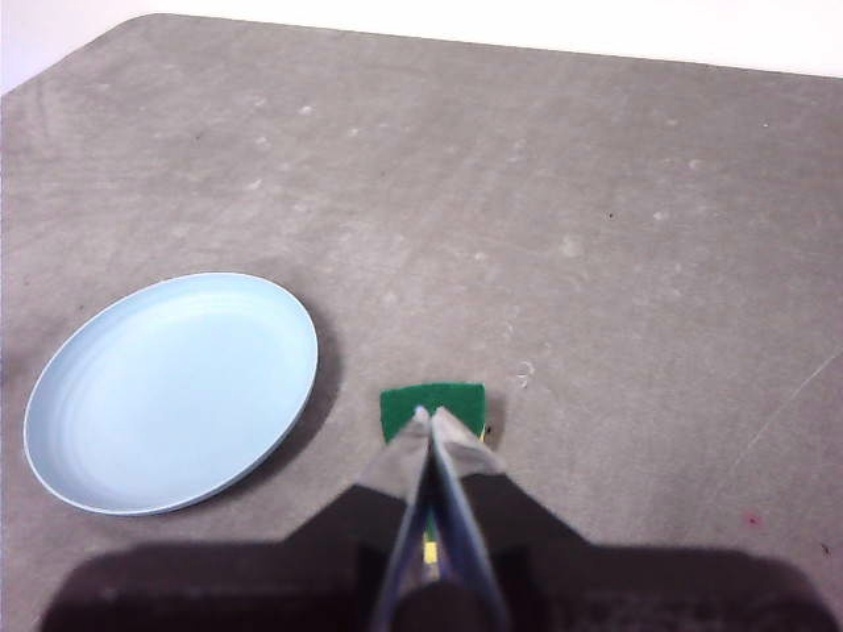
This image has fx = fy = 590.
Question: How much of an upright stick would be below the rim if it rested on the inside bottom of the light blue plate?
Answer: ~20 millimetres

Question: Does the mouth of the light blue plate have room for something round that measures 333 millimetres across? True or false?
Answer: false

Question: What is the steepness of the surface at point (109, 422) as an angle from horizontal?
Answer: ~1°

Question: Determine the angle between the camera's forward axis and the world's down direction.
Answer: ~42°

